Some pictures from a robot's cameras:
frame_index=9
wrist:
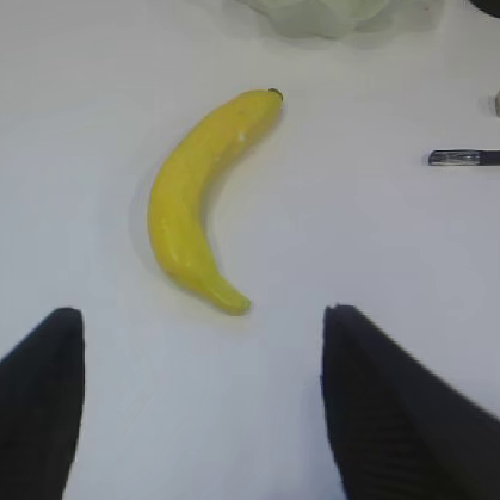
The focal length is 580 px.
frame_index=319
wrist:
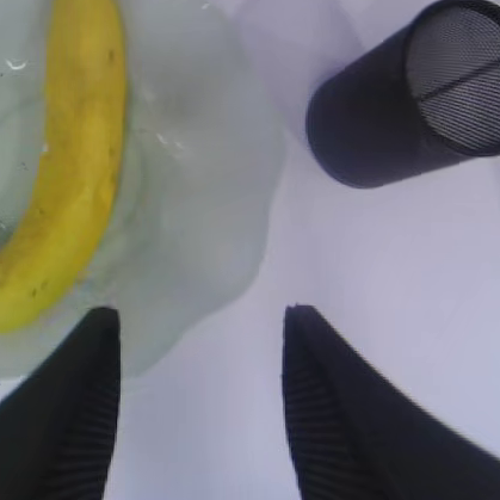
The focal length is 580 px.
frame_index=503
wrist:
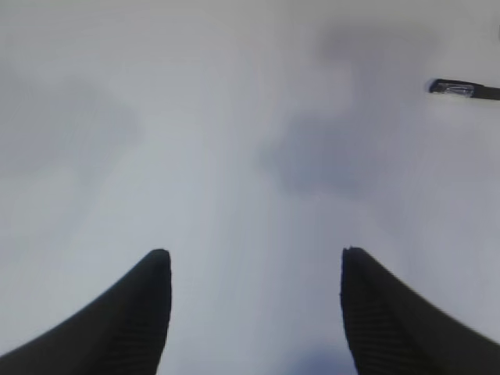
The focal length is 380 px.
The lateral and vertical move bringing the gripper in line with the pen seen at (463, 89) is 18 cm to the right and 2 cm up.
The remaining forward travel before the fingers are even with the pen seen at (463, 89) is 24 cm.
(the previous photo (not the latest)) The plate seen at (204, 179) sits 20 cm from the gripper's fingertips.
